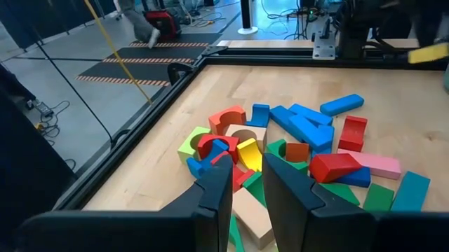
Which vertical line of a 3x3 composition grid lies closer to the green block located at (x=379, y=195): left or right?
Right.
Suppose a pointer is wrongly resting on the plain wooden block located at (x=245, y=132) instead of the green block located at (x=379, y=195). To fix it, should it slide right or left in the picture?
Right.
